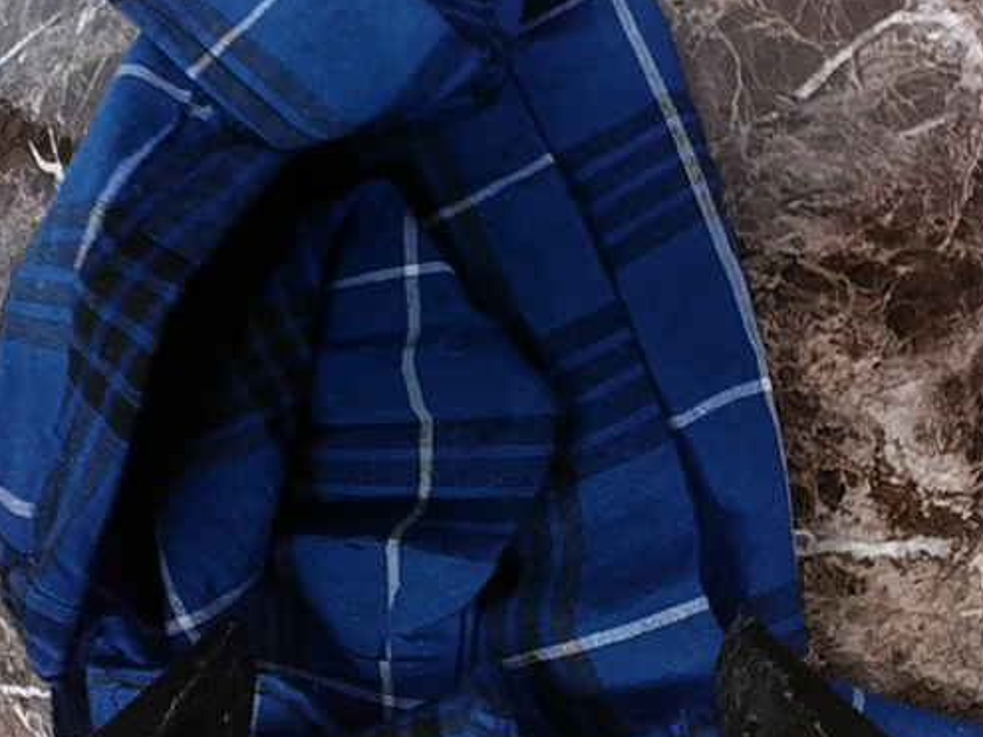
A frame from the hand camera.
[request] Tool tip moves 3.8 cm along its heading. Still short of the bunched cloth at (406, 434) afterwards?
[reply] Yes
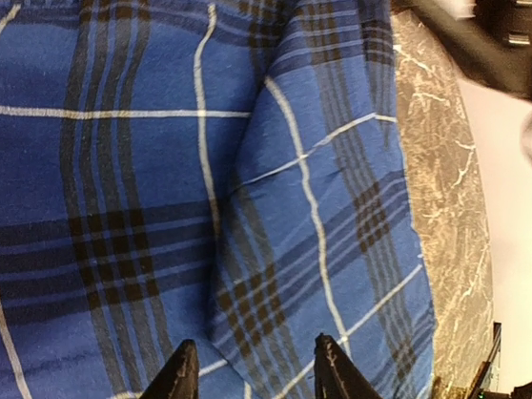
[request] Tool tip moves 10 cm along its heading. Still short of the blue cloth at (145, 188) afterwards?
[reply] No
